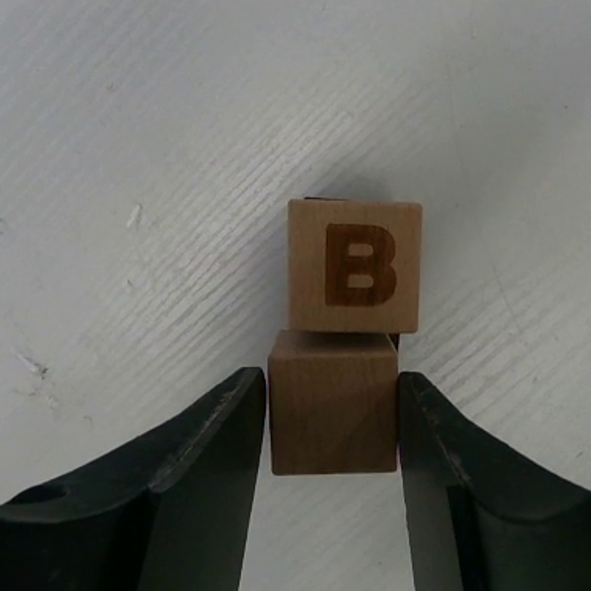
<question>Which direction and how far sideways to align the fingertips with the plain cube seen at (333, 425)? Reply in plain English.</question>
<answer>Roughly 1 millimeter right for the plain cube seen at (333, 425).</answer>
